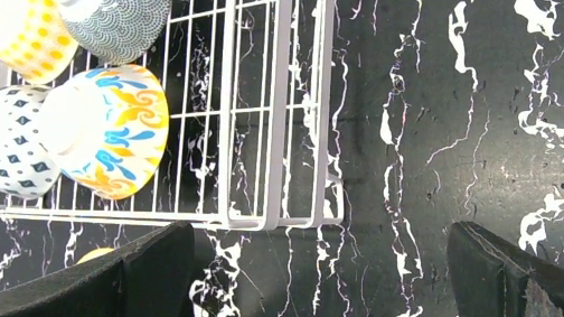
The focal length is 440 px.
> The gripper needs to line up with the blue-dotted white bowl @ (21, 169); what side-to-side move does that take?
Options: left: 285 mm | right: 285 mm
left: 285 mm
> distance gripper fingertips→the yellow dotted bowl @ (28, 37)?
Options: 114 mm | 268 mm | 175 mm | 411 mm
411 mm
> In the approach direction, what's the distance between the fingertips and the blue-dotted white bowl @ (21, 169)?
Options: 364 mm | 184 mm
184 mm
